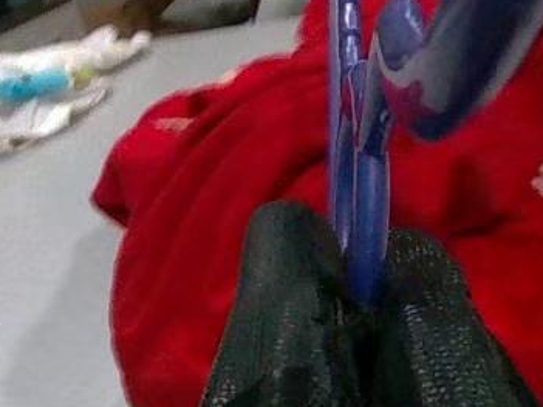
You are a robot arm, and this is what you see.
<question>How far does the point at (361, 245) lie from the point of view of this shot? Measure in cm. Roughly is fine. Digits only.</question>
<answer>8</answer>
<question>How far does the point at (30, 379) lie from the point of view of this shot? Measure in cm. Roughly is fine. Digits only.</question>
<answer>29</answer>
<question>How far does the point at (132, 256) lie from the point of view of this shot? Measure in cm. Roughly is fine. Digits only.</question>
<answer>24</answer>
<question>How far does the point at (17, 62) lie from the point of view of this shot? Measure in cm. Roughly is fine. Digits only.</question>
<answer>61</answer>
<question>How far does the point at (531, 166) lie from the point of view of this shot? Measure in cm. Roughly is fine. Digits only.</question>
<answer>23</answer>
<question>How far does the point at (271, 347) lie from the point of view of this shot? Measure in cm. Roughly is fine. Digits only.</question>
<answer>6</answer>
